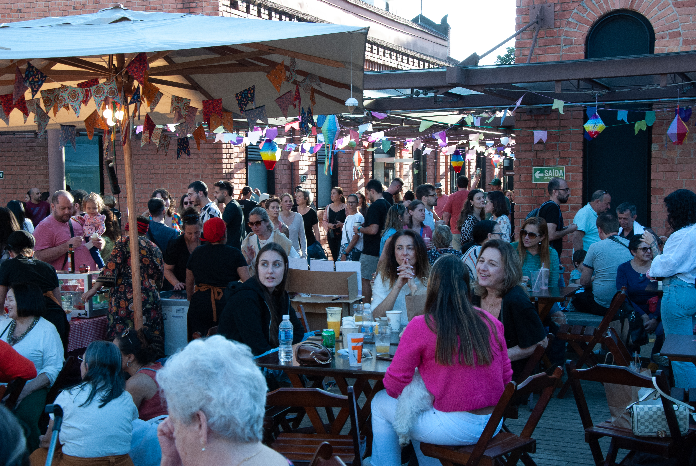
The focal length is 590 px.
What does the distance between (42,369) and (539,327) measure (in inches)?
129

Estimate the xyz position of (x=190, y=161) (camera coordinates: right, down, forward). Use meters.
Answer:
(-3.11, -1.41, 11.66)

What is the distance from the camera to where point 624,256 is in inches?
233

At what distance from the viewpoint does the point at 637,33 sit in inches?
305

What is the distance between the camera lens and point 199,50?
482 cm

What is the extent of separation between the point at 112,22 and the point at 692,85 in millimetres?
6715

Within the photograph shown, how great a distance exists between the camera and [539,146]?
8.12 metres

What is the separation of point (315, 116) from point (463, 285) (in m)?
4.96

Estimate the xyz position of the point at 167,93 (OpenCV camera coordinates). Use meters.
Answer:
(-1.88, -1.46, 6.18)

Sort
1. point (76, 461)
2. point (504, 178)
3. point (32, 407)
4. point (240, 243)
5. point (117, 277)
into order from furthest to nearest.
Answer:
1. point (504, 178)
2. point (240, 243)
3. point (117, 277)
4. point (32, 407)
5. point (76, 461)

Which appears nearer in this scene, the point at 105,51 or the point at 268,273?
the point at 105,51

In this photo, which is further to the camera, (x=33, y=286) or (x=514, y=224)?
(x=514, y=224)

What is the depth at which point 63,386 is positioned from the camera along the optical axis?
430cm

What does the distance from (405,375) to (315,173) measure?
1210 centimetres

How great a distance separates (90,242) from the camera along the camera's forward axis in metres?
6.20

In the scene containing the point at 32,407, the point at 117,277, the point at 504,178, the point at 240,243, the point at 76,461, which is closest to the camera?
the point at 76,461

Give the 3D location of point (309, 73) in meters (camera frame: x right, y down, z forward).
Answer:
(-0.32, -1.35, 5.01)

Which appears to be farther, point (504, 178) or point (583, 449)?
point (504, 178)

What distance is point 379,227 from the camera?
773 centimetres

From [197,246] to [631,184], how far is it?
19.3ft

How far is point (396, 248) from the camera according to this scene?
4.71 m

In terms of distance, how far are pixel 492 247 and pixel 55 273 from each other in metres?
3.33

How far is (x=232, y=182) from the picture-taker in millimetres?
11758
